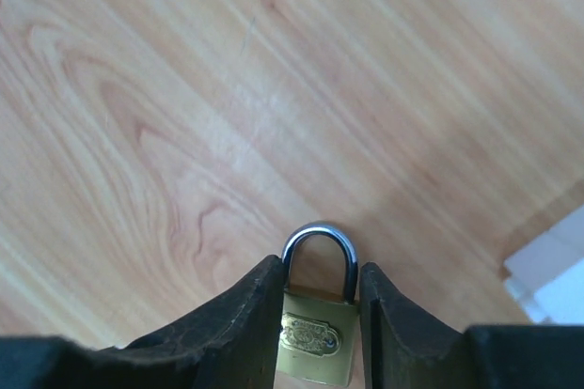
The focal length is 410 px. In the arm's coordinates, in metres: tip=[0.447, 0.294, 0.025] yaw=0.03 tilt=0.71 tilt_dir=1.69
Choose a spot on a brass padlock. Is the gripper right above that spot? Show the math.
Brass padlock: at (320, 318)
Where the gripper would land: (323, 260)
Error right in the picture ≈ -0.001 m
Error up in the picture ≈ -0.021 m
Picture right, in the arm's axes = (cos(yaw), sin(yaw)) = (cos(0.03), sin(0.03)) = (1.000, 0.030)
Picture up, in the arm's axes = (-sin(yaw), cos(yaw)) = (-0.030, 1.000)
Move = error right × picture right + error up × picture up = -0.001 × (1.000, 0.030) + (-0.021) × (-0.030, 1.000) = (0.000, -0.021) m
Target = tip + move = (0.447, 0.294) + (0.000, -0.021) = (0.447, 0.273) m
Distance to move = √(0.000² + (-0.021)²) = 0.021 m
Lined up (within 0.02 m)? 0.021 ≥ 0.02, so no
